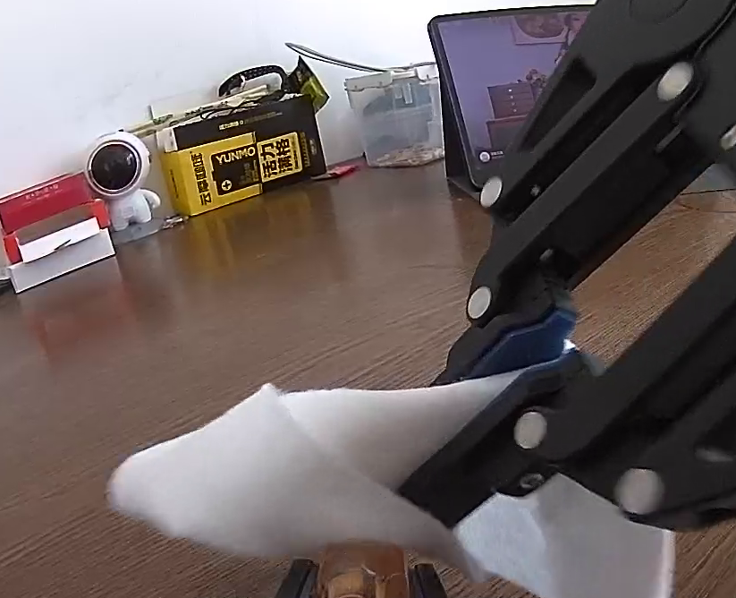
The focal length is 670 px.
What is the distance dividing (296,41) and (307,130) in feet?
0.506

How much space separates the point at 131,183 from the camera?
74.3 cm

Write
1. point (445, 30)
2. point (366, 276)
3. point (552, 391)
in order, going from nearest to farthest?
point (552, 391) < point (366, 276) < point (445, 30)

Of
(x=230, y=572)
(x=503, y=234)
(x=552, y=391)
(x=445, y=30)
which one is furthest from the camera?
(x=445, y=30)

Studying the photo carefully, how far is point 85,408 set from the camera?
345 mm

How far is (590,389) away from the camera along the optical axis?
0.109 metres

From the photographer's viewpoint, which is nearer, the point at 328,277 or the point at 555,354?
the point at 555,354

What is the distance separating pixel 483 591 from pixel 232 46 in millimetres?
819

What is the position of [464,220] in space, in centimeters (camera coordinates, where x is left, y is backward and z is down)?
(-7.9, -54.9, -6.6)

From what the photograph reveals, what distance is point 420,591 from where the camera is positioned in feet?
0.368

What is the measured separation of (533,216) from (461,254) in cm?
33.0

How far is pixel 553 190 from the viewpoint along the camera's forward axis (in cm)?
13.4

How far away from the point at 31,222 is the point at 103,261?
9.2cm

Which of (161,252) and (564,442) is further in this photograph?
(161,252)

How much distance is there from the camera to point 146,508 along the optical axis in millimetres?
153

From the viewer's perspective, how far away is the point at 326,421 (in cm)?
13.6

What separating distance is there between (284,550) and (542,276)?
8.0 centimetres

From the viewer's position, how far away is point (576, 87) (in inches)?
5.62

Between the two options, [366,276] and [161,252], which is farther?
[161,252]

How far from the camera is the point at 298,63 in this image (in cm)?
84.0

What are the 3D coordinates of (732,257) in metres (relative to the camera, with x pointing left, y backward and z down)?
(-0.056, -0.093, -0.008)

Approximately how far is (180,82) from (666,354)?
32.47 inches

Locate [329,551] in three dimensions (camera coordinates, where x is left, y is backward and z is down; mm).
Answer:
(8, -133, 52)
